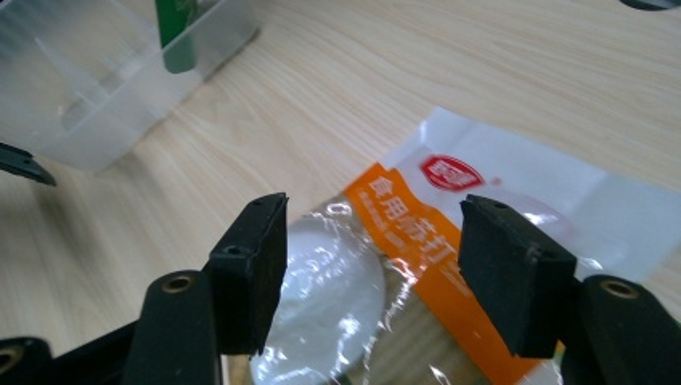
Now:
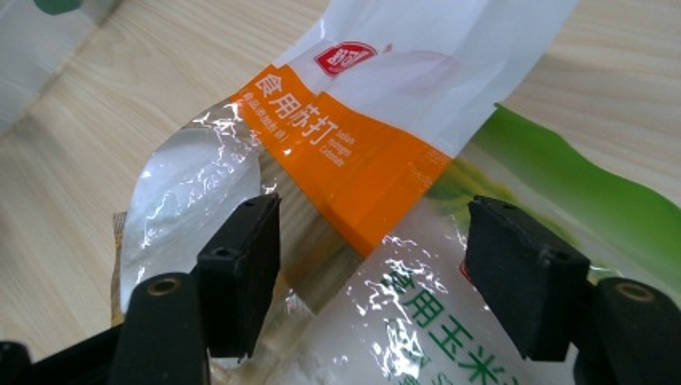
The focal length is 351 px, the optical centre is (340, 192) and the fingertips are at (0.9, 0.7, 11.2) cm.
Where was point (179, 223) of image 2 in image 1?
[302, 308]
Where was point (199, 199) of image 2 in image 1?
[320, 286]
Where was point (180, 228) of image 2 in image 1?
[307, 314]
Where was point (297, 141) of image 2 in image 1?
[416, 255]
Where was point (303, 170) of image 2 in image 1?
[427, 288]
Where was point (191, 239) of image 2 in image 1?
[323, 330]
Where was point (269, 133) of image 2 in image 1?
[379, 232]
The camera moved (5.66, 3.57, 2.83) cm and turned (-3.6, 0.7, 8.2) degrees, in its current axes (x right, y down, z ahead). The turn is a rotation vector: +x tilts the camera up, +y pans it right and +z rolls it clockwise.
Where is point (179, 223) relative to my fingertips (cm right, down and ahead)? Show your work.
Same point in image 1: (302, 308)
Lens distortion: small
With the camera's turn undone = (302, 308) rotated by (3.6, -0.7, -8.2) degrees = (314, 289)
Disparity in x = 314 − 179 = 135 px
Pixels from centre = 314 − 340 = -26 px
Depth = (focal length × move right − pixels from centre × move ahead) ÷ disparity = (351 × 5.66 − (-26) × 2.83) ÷ 135 = (1986.66 − (-73.58)) ÷ 135 = 2060.24 ÷ 135 = 15.3 cm
Right of the camera = (x − centre x) × depth ÷ focal length = (179 − 340) × 15.3 ÷ 351 = -7.0 cm
Down from the camera = (y − centre y) × depth ÷ focal length = (223 − 192) × 15.3 ÷ 351 = 1.4 cm
From the fingertips = (right, down, depth) − fingertips = (-7.0, 1.4, 15.3) − (0.9, 0.7, 11.2) = (-7.9, 0.7, 4.1) cm
Between the fingers? no
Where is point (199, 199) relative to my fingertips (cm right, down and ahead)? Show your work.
Same point in image 1: (320, 286)
Lens distortion: small
With the camera's turn undone = (320, 286) rotated by (3.6, -0.7, -8.2) degrees = (328, 265)
Disparity in x = 328 − 199 = 129 px
Pixels from centre = 328 − 340 = -12 px
Depth = (focal length × move right − pixels from centre × move ahead) ÷ disparity = (351 × 5.66 − (-12) × 2.83) ÷ 129 = (1986.66 − (-33.96)) ÷ 129 = 2020.62 ÷ 129 = 15.7 cm
Right of the camera = (x − centre x) × depth ÷ focal length = (199 − 340) × 15.7 ÷ 351 = -6.3 cm
Down from the camera = (y − centre y) × depth ÷ focal length = (199 − 192) × 15.7 ÷ 351 = 0.3 cm
From the fingertips = (right, down, depth) − fingertips = (-6.3, 0.3, 15.7) − (0.9, 0.7, 11.2) = (-7.2, -0.4, 4.5) cm
Between the fingers? no
